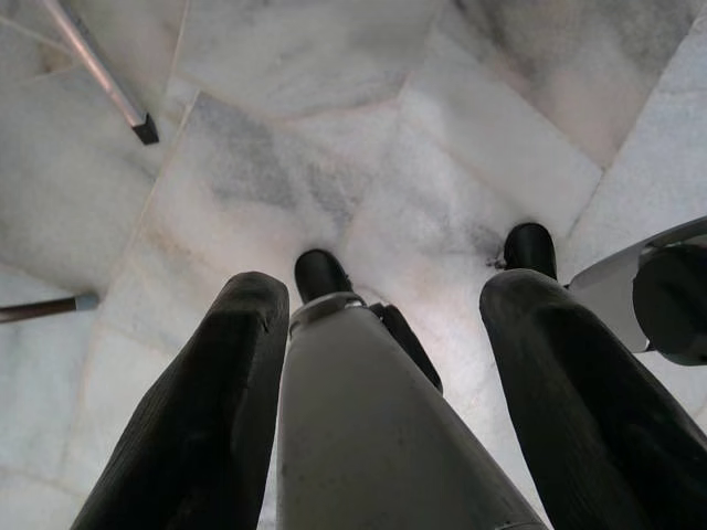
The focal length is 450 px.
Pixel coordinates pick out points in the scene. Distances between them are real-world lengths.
What's the as-the-crow-flies distance from the spot at pixel (450, 155) to the spot at pixel (235, 71)? Answer in a sentence. distance from the spot at pixel (450, 155) to the spot at pixel (235, 71) is roughly 0.316 m
Work out how far the spot at pixel (372, 268) is from the camera's viewpoint. Tell me briefly. The depth of the spot at pixel (372, 268) is 0.638 m.
Depth of the spot at pixel (235, 71) from the viewer? Answer in a sentence. Along the camera's viewing axis, the spot at pixel (235, 71) is 0.607 m out.
Is the spot at pixel (609, 134) less than 1.2 m from the camera? (Y/N) Y
Estimate, in the real 3D scene, the distance from the spot at pixel (609, 134) to the spot at pixel (72, 318). Answer in a sentence. As the crow flies, the spot at pixel (609, 134) to the spot at pixel (72, 318) is 0.810 m.
Let me know the depth of the spot at pixel (371, 175). Answer in a sentence. The estimated depth of the spot at pixel (371, 175) from the camera is 0.625 m.
In this photo, does the spot at pixel (466, 150) lie less than 0.4 m from the point the shot was taken from? (Y/N) N
Find the real distance, not the image one, between the spot at pixel (372, 268) and the spot at pixel (371, 175). Answer in a sentence. The distance of the spot at pixel (372, 268) from the spot at pixel (371, 175) is about 0.132 m.
